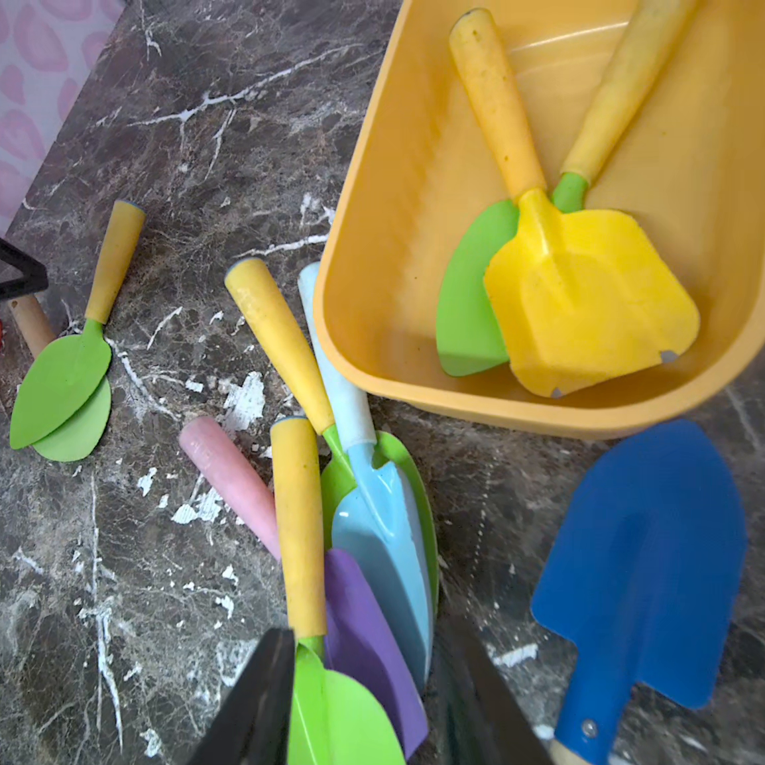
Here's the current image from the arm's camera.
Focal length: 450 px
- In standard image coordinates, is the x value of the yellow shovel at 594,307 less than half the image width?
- No
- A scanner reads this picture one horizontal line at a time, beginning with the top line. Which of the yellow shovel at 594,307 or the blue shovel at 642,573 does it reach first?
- The yellow shovel
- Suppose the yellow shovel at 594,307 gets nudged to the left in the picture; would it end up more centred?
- Yes
